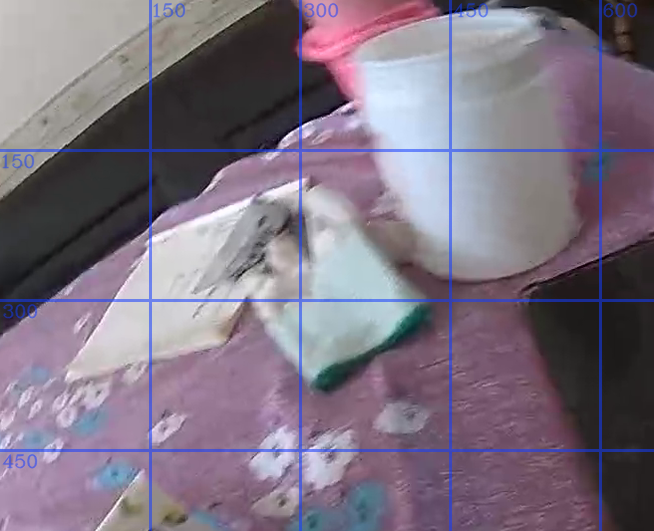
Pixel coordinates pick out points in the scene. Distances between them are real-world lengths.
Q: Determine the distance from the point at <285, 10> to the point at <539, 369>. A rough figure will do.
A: 136 cm
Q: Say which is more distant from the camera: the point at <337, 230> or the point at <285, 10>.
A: The point at <285, 10>
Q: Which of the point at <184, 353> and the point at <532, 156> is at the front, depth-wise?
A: The point at <532, 156>
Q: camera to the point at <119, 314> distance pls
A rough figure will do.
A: 50 cm
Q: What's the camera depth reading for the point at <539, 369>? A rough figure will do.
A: 22 cm
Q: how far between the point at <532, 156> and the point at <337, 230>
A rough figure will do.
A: 10 cm
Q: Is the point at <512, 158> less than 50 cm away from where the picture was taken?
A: Yes
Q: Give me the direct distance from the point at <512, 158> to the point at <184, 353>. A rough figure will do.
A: 24 cm
